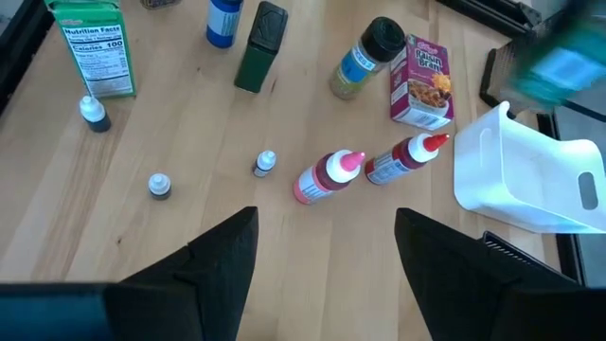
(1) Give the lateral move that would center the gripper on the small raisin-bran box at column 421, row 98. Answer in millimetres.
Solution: 147mm right
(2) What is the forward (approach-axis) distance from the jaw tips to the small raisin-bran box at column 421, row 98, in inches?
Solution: 12.5in
